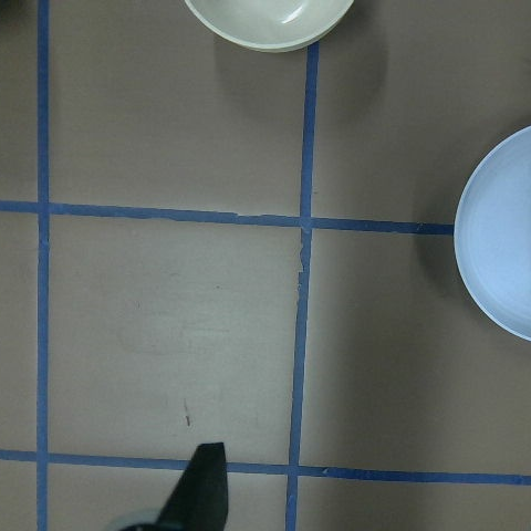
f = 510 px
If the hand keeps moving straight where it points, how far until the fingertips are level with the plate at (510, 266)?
32.5 centimeters

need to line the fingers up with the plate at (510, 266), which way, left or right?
right

